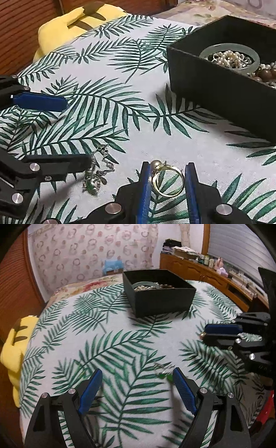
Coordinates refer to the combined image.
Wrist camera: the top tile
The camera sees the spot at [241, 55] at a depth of 224 mm.
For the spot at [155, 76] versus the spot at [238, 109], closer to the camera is the spot at [238, 109].
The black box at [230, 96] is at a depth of 166 mm.
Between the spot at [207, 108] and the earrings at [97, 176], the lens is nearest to the earrings at [97, 176].
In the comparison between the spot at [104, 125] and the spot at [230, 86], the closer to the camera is the spot at [230, 86].
